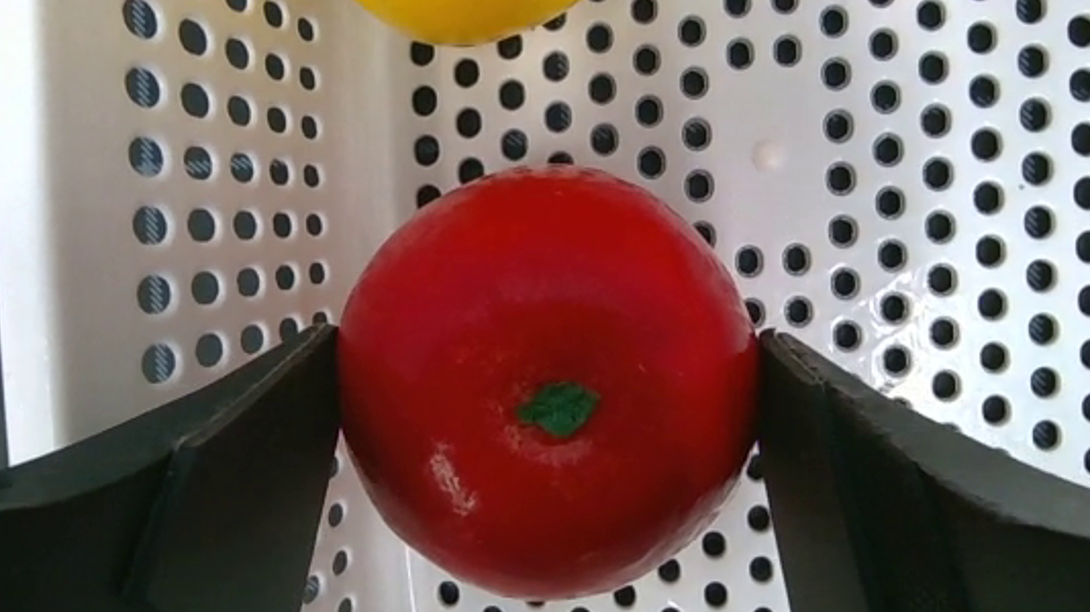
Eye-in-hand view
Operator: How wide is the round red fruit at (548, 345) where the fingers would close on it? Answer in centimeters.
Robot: 6.7 centimeters
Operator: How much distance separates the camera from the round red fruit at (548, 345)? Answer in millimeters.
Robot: 114 millimeters
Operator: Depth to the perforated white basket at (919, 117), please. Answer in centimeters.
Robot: 17.8 centimeters
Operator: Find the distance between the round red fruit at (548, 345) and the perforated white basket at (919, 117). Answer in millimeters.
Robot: 113 millimeters
